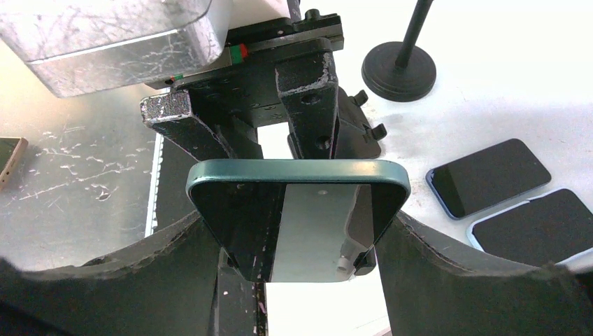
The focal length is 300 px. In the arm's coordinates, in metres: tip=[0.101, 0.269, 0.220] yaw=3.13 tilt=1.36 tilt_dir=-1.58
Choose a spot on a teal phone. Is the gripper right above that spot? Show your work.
Teal phone: pixel (297, 213)
Where the gripper would land: (304, 271)
Gap right in the picture ≈ 0.002 m
Gap up in the picture ≈ -0.020 m (as if seen from straight overhead; perspective puts the point's pixel above the landing spot)
Picture right, in the arm's axes = (cos(yaw), sin(yaw)) = (cos(3.13), sin(3.13)) = (-1.000, 0.012)
Picture up, in the arm's axes = (-sin(yaw), cos(yaw)) = (-0.012, -1.000)
Move = gap right * picture right + gap up * picture up = 0.002 * (-1.000, 0.012) + (-0.020) * (-0.012, -1.000) = (-0.002, 0.020) m
New position = tip + move = (0.101, 0.269) + (-0.002, 0.020) = (0.099, 0.289) m
Length of the move = sqrt((-0.002)^2 + 0.020^2) = 0.02010 m
Lined up (within 0.02 m)? 0.02010 >= 0.02, so no
